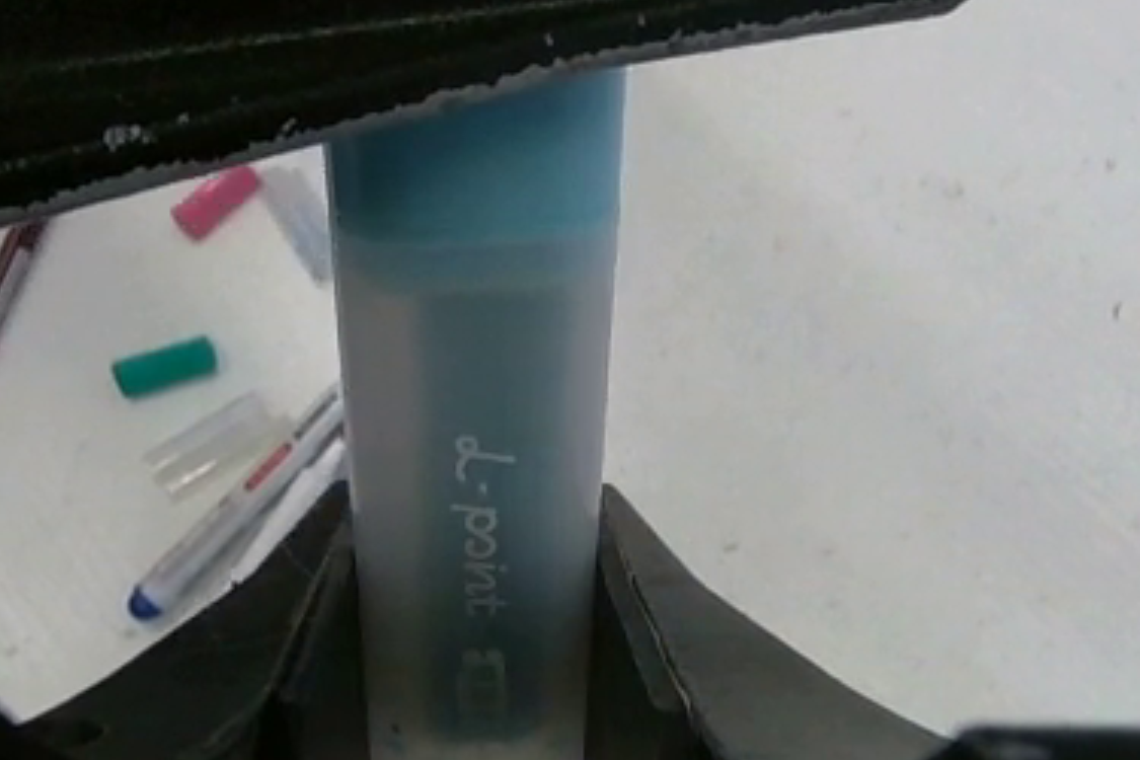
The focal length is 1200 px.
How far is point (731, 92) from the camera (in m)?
0.398
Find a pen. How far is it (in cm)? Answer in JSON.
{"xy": [469, 393], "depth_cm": 10.2}
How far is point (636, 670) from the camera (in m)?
0.089
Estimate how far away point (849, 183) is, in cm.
38.0
